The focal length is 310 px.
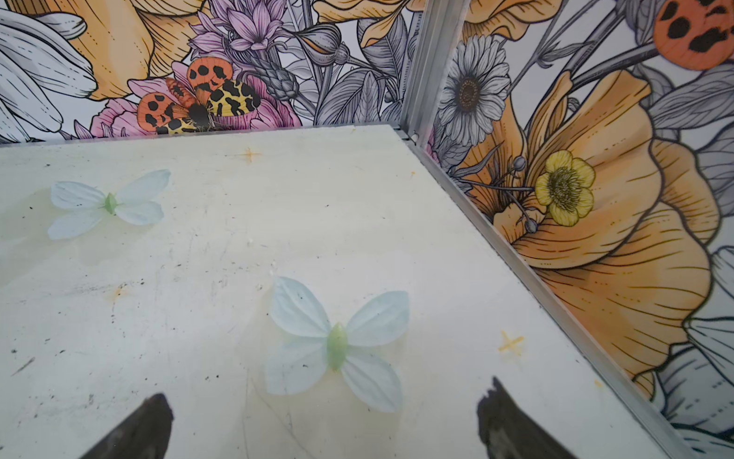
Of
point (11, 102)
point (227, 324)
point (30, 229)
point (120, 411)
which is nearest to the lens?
point (120, 411)

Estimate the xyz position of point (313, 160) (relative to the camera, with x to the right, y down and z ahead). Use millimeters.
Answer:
(-65, -75, 363)

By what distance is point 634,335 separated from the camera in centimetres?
28.8

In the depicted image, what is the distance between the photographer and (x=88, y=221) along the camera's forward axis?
0.24 meters

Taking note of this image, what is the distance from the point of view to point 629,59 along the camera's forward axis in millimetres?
265

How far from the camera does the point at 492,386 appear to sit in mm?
213

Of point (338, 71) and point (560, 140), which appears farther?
point (338, 71)

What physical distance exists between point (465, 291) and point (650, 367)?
156 mm

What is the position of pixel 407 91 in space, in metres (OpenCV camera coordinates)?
(0.057, -0.193, 0.482)

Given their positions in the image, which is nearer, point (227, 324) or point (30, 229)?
point (227, 324)

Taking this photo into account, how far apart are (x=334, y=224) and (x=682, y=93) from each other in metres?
0.26

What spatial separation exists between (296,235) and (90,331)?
159 mm

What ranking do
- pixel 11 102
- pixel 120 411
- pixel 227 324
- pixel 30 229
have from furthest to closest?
pixel 11 102, pixel 30 229, pixel 227 324, pixel 120 411

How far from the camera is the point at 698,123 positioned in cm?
23.6

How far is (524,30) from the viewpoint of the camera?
0.34m

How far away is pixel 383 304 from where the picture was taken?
0.792ft

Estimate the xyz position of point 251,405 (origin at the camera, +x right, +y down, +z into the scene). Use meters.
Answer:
(-0.068, 0.096, 0.175)

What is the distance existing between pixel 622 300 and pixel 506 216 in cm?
13.1

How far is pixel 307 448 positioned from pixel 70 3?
1.404 ft

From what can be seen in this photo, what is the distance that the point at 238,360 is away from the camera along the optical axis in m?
0.19

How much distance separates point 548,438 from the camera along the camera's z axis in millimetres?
77

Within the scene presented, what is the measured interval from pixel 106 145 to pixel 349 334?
0.34m

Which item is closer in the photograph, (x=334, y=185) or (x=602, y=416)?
(x=602, y=416)
